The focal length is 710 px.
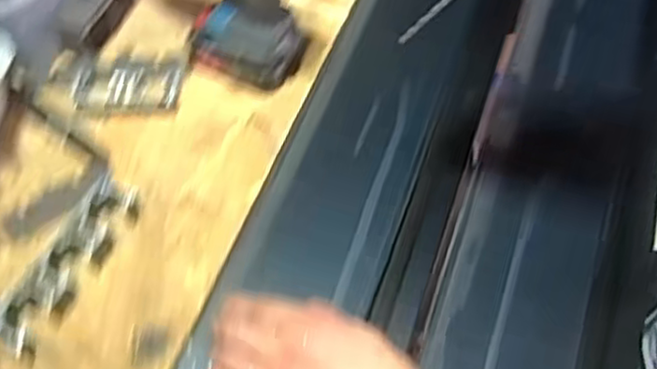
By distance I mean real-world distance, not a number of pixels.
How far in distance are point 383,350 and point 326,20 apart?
35.9 cm

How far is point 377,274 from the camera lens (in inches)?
23.16

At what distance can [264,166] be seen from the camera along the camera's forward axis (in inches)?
23.65

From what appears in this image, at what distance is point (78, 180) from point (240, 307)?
19.2 centimetres

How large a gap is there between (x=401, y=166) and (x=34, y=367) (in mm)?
330

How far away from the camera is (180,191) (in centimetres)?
59.2

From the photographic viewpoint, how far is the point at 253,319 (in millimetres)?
468

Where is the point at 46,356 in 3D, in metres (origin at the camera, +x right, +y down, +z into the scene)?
(-0.196, 0.119, 0.487)

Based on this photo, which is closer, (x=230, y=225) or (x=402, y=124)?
(x=230, y=225)

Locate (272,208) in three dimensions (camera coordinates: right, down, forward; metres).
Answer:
(-0.047, 0.020, 0.589)

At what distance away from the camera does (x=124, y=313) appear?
1.710 feet

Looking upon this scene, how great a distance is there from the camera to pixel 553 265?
0.600 meters

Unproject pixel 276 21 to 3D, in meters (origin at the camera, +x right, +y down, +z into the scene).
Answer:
(-0.045, -0.140, 0.604)

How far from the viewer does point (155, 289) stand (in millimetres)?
535

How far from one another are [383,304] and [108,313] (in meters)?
0.216

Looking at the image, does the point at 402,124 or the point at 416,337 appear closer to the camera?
the point at 416,337

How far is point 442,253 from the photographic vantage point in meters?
0.602

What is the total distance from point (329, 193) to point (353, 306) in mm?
98

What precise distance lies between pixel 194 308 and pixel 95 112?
196mm

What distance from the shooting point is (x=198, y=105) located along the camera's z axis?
62.5 cm
